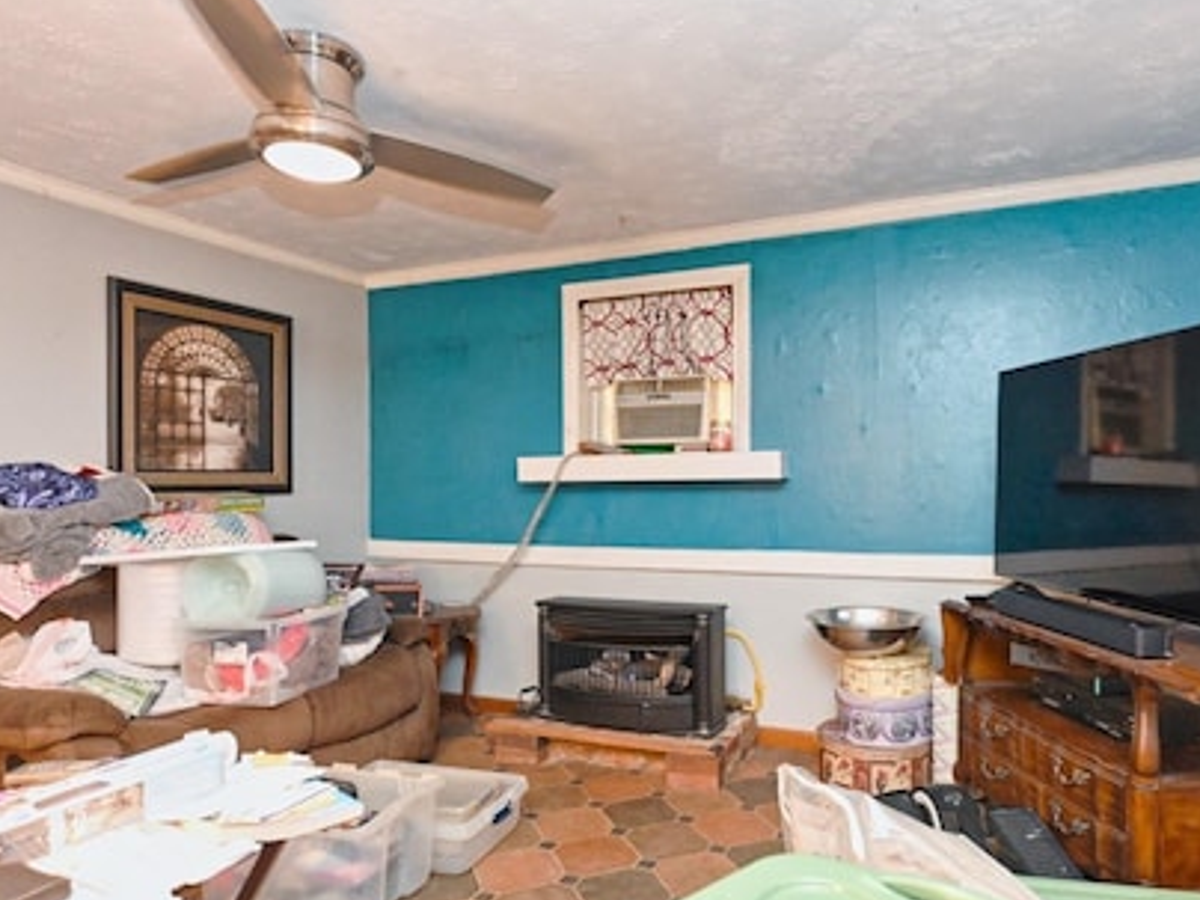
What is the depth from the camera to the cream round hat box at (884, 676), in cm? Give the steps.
Opposite edges: (837, 681), (932, 669)
True size parallel to the image plane ≈ 35.4 cm
Apparent size = √((932 - 837)² + (681 - 669)²) = 96 px
Focal length ≈ 790 px
Depth = focal length × true size / apparent size = 790 × 35.4 / 96 = 291.3 cm
